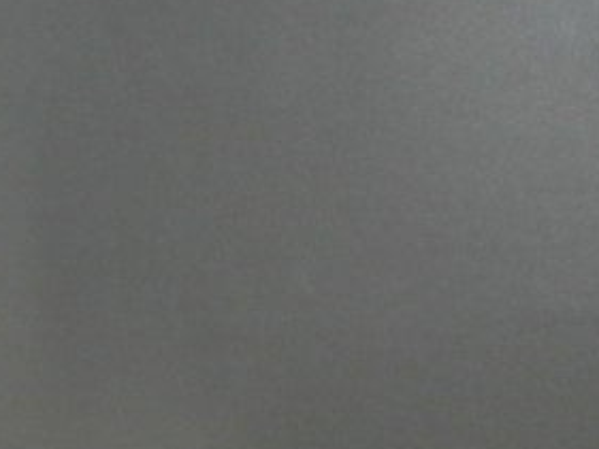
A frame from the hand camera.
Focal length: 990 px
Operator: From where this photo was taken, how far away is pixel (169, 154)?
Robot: 11.9 in
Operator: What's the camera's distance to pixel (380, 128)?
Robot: 11.4 in
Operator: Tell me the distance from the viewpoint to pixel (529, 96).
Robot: 11.1 in
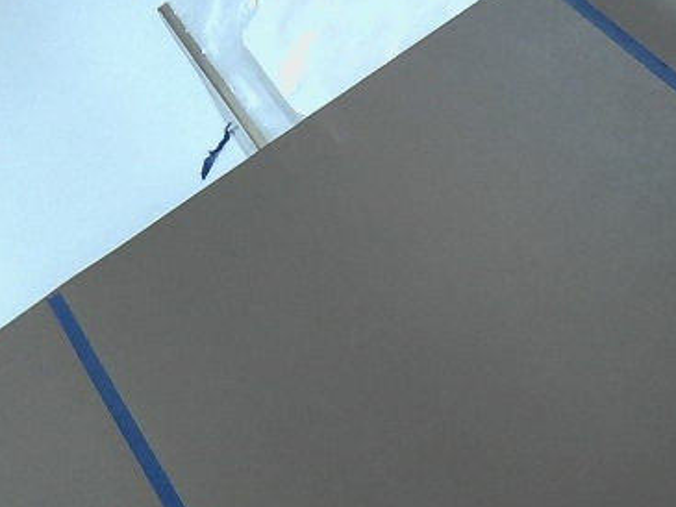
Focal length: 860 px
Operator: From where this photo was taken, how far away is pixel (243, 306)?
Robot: 21.5 in
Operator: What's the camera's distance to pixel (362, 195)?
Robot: 22.2 in
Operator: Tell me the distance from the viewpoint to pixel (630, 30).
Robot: 22.6 in
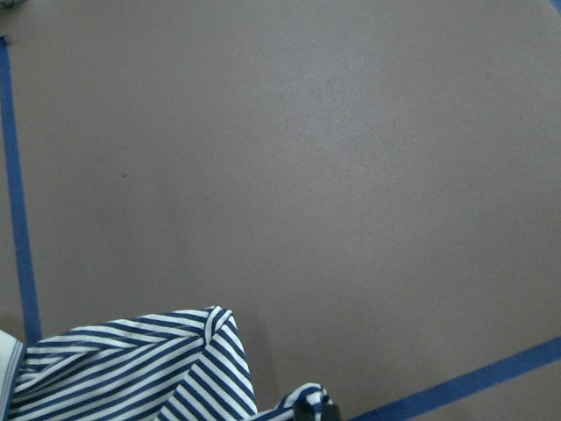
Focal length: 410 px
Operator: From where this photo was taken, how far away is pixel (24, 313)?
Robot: 9.7 in
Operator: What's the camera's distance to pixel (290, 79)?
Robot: 11.3 in
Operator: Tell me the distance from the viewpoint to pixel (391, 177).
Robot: 10.0 in
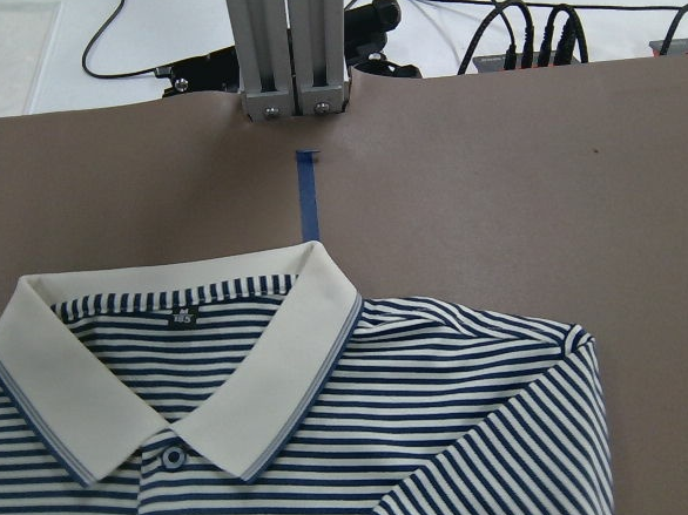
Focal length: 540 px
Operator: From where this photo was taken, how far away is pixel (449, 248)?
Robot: 12.4 in
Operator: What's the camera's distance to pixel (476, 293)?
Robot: 11.9 in
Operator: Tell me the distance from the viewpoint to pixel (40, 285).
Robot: 11.4 in
